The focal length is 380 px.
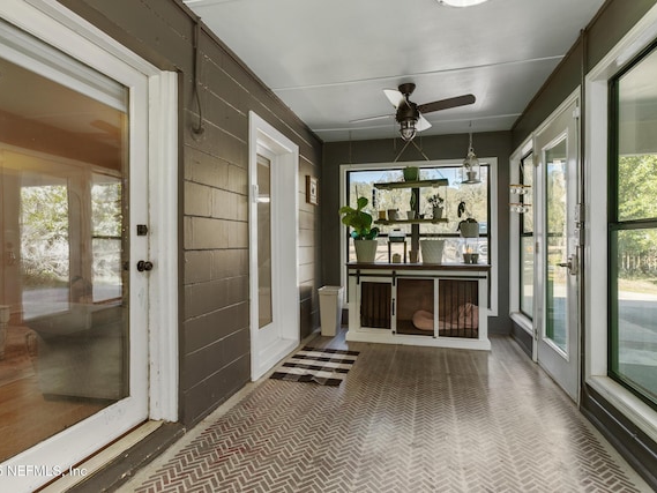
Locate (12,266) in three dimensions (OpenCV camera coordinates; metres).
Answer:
(-1.21, 0.07, 1.45)

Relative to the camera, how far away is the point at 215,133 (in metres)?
2.50

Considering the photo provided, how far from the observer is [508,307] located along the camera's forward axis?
4416 millimetres

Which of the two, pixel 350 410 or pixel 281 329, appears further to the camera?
pixel 281 329

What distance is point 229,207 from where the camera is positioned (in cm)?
269

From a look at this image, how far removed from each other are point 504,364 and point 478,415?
1160mm

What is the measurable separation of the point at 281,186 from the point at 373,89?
1361 mm

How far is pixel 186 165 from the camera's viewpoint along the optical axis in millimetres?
2193

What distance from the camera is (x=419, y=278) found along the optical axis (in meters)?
4.03

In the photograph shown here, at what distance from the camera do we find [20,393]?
149 cm

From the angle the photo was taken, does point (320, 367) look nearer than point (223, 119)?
No

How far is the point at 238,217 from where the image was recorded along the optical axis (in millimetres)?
2829

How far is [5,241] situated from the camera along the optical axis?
1.41 meters

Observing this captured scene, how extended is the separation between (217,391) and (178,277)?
874 millimetres

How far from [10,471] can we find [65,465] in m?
0.24

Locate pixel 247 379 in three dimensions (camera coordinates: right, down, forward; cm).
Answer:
(-63, 103, 292)

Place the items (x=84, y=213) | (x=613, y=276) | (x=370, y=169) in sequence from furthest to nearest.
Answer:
(x=370, y=169) → (x=613, y=276) → (x=84, y=213)

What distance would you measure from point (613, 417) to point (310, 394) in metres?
1.84

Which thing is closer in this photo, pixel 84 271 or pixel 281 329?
pixel 84 271

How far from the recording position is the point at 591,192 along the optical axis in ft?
7.39

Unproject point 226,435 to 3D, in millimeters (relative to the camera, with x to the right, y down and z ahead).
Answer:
(-583, 1086, 2161)

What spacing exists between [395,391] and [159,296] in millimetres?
1779

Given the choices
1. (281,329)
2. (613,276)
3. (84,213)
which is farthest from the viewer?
(281,329)
